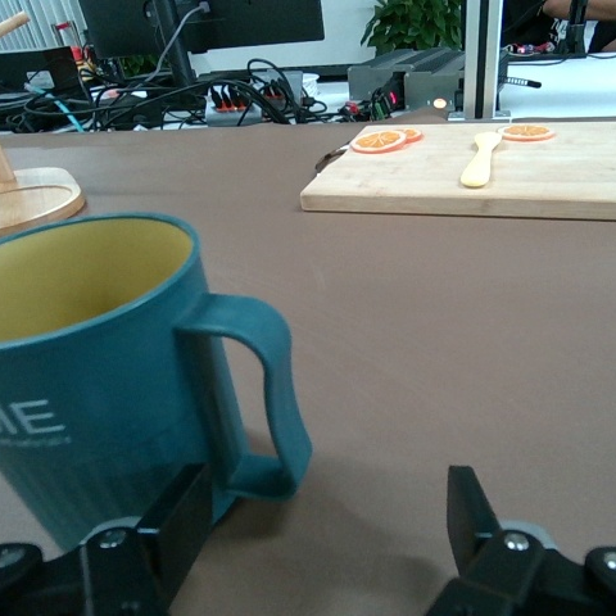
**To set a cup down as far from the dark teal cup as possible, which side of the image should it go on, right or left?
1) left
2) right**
2

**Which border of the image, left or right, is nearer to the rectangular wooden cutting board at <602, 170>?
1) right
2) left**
1

